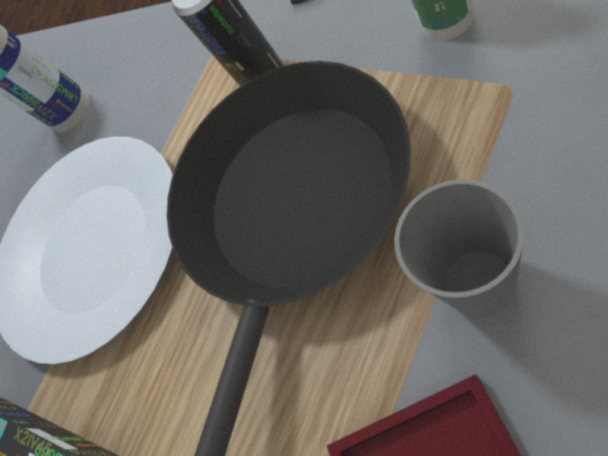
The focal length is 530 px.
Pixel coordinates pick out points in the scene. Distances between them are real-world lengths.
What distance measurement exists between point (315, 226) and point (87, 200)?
1.004 feet

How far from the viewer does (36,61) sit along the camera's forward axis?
637 mm

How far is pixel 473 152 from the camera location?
45.0 cm

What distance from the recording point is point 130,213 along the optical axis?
0.590 meters

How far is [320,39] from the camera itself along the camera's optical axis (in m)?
0.573

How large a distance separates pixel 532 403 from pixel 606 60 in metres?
0.279

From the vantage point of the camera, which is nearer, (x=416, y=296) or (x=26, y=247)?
(x=416, y=296)

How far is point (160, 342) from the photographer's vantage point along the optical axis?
1.682 feet

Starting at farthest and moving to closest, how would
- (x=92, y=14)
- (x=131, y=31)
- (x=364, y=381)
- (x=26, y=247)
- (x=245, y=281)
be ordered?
(x=92, y=14), (x=131, y=31), (x=26, y=247), (x=245, y=281), (x=364, y=381)

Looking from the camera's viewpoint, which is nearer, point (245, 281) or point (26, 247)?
point (245, 281)

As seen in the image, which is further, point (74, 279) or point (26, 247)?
point (26, 247)

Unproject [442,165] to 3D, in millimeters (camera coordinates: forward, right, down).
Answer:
(457, 119, -54)

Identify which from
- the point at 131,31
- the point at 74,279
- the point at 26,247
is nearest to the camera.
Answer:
the point at 74,279

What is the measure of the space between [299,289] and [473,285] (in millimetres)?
141

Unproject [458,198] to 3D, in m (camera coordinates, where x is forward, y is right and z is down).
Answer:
(0.351, 0.102, -0.019)

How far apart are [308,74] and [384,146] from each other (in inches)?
4.09

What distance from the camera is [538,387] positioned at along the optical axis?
1.198 ft

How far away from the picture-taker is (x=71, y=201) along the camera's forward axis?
639mm

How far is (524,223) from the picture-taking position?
410mm

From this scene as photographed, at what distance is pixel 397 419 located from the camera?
38.2 cm

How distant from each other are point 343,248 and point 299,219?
55 mm

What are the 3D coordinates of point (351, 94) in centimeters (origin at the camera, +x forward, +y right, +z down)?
(49.7, 4.4, -12.5)

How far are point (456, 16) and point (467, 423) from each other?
346 millimetres
